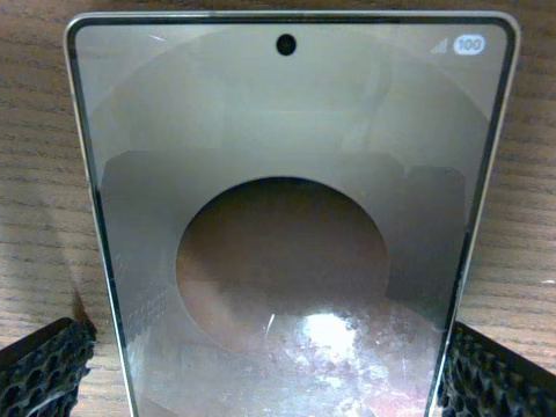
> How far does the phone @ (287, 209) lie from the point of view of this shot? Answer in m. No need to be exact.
0.08
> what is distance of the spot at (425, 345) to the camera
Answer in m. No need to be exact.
0.10
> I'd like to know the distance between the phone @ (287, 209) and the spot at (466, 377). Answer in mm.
56
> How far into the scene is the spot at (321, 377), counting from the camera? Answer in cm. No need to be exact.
10
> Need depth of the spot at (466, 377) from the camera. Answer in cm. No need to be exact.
9
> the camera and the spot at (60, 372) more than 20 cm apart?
No.
